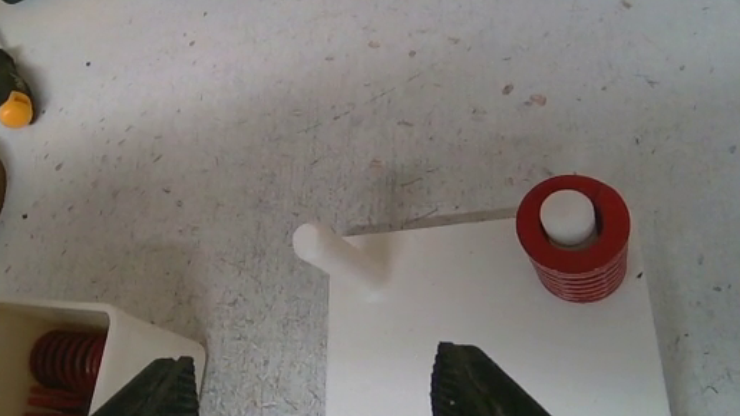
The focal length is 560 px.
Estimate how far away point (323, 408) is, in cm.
24.0
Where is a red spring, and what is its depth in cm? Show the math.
Location: (65, 360)
Endpoints: (59, 388), (71, 332)
Size in the image = √((71 - 59)² + (388 - 332)²) = 57 px
Actual size ≈ 2.9 cm
Distance = focal length · actual size / size in the image = 560 · 2.9 / 57 = 28.5 cm
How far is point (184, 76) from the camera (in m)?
0.362
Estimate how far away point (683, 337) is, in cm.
18.9
